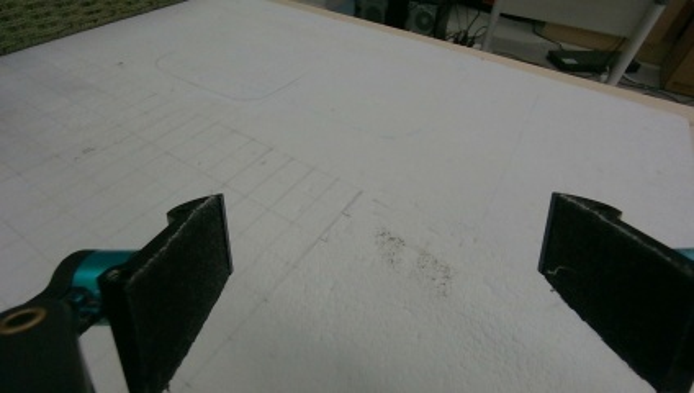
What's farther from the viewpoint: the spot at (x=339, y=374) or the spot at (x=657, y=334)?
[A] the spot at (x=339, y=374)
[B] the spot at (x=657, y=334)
A

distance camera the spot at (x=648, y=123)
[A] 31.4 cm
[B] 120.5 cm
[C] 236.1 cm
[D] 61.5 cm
A

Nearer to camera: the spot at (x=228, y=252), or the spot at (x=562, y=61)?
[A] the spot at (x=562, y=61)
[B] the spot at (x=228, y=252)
B

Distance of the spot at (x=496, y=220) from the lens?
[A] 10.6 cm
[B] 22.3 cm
B

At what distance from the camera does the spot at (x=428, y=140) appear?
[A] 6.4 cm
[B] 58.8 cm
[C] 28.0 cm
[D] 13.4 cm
C

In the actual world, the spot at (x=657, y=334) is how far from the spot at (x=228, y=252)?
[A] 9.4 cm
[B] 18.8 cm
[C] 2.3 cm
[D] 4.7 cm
A

